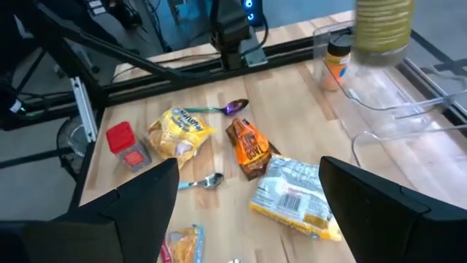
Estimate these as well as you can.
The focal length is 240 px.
If this photo were printed on clear film and viewed from the front, would the black lid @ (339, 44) be on the right or left of the small orange-brown packet @ (255, 149)?
(A) right
(B) left
A
In this photo, which edge of the black lid faces toward the small orange-brown packet @ (255, 149): left or right?
(A) right
(B) left
B
Reading the picture as a north-up map, is the black lid further south than the small orange-brown packet @ (255, 149)?
(A) yes
(B) no
B
If this photo were flipped upside down, would the small orange-brown packet @ (255, 149) appear below the black lid?
(A) no
(B) yes
A
